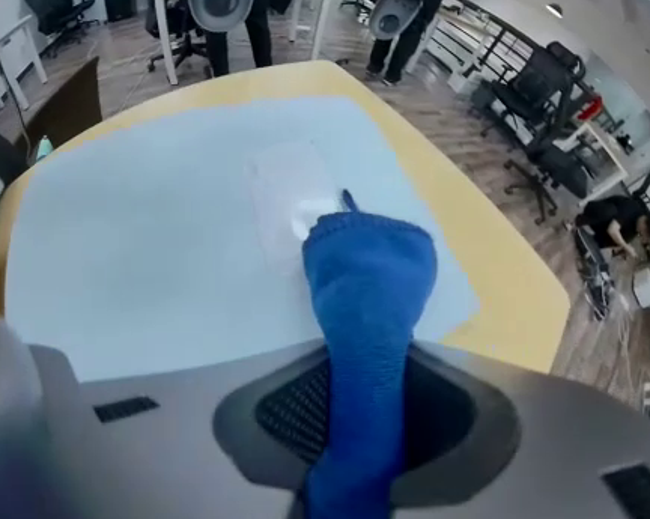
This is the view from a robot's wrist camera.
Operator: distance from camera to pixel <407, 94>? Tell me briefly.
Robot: Seen from the camera, pixel <407, 94> lies at a depth of 166.6 cm.
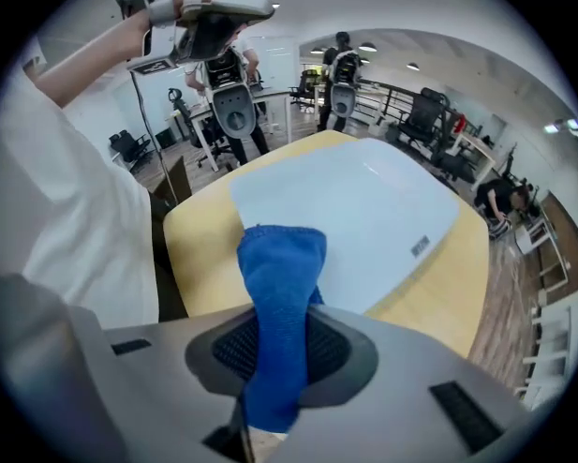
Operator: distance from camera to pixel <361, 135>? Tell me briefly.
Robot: Seen from the camera, pixel <361, 135> lies at a depth of 212.4 cm.
